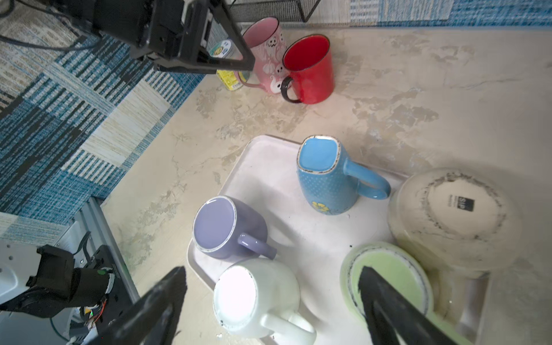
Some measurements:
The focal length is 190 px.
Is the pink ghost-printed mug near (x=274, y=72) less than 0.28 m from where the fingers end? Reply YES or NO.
NO

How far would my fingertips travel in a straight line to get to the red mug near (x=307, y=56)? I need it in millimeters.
Roughly 410 mm

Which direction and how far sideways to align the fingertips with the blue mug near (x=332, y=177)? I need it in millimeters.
70 mm to the right

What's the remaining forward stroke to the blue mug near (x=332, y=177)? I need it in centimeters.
Roughly 13.0 cm

